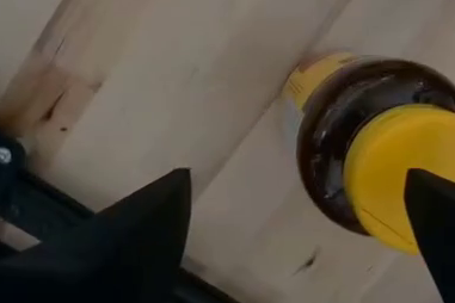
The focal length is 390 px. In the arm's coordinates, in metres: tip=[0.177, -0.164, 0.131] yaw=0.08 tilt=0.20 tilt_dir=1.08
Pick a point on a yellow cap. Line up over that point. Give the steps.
Yellow cap: pixel (392, 160)
Where the gripper would land: (261, 109)
Gap right in the image ≈ 0.028 m
Gap up in the image ≈ 0.005 m (measured parallel to the ground, though from here the point appears below the landing spot)
Image right, in the arm's axes = (cos(yaw), sin(yaw)) = (cos(0.08), sin(0.08)) = (0.997, 0.080)
Image up, in the arm's axes = (-sin(yaw), cos(yaw)) = (-0.080, 0.997)
Move = gap right · image right + gap up · image up = 0.028 · (0.997, 0.080) + 0.005 · (-0.080, 0.997) = (0.028, 0.007) m
Target = tip + move = (0.177, -0.164) + (0.028, 0.007) = (0.205, -0.157) m
Length of the move = √(0.028² + 0.007²) = 0.029 m
Already lined up (within 0.02 m)? 0.029 ≥ 0.02, so no
